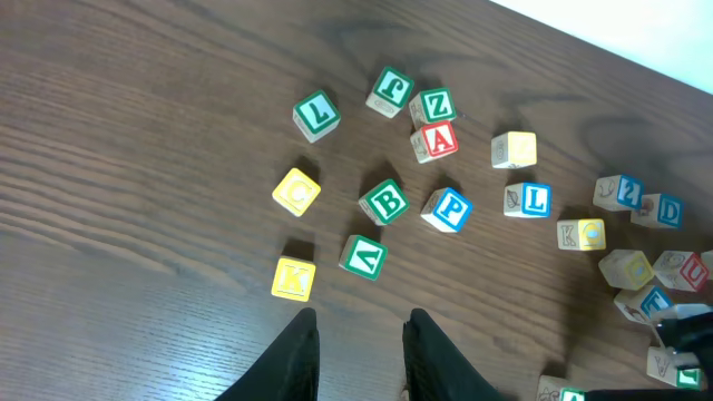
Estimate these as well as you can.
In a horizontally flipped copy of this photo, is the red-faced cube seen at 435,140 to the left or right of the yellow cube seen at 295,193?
Left

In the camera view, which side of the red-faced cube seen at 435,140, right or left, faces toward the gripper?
Left

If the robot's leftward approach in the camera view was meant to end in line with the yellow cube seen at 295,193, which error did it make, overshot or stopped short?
Stopped short

